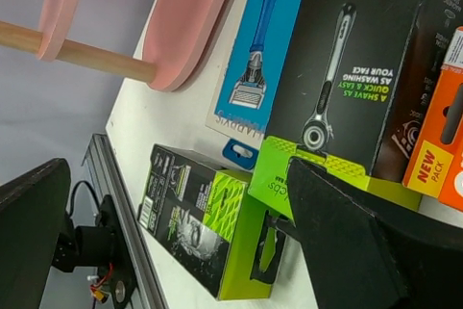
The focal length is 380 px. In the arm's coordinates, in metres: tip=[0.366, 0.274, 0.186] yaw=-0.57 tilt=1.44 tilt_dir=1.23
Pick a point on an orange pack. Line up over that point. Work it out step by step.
Orange pack: pixel (461, 91)
Going straight down, the gripper lands at: (422, 206)
Gap right in the image: about 0.048 m
Gap up in the image: about 0.052 m
Image right, in the arm's axes = (cos(yaw), sin(yaw)) = (cos(-0.57), sin(-0.57)) = (0.842, -0.540)
Image up, in the arm's axes = (-sin(yaw), cos(yaw)) = (0.540, 0.842)
Move = gap right * image right + gap up * image up = 0.048 * (0.842, -0.540) + 0.052 * (0.540, 0.842) = (0.068, 0.018) m
New position = tip + move = (0.366, 0.274) + (0.068, 0.018) = (0.434, 0.292) m
Distance to move = sqrt(0.068^2 + 0.018^2) = 0.070 m
Lined up already (within 0.02 m)? 0.070 >= 0.02, so no
